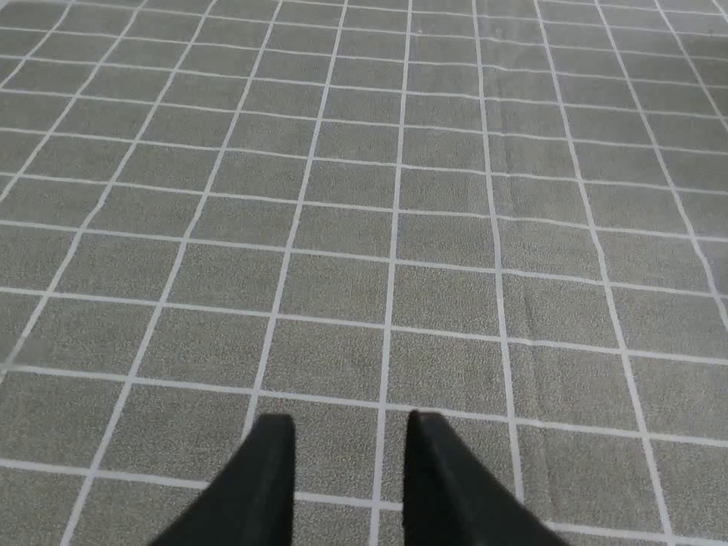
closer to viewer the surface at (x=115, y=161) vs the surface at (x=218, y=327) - The surface at (x=218, y=327)
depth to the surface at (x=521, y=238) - 0.337 meters
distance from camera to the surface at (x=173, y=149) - 0.373 meters
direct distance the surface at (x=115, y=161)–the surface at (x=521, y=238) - 0.216 meters
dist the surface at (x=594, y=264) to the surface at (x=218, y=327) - 0.176 meters
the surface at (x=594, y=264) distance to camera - 0.327 meters
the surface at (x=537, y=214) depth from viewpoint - 0.352 meters
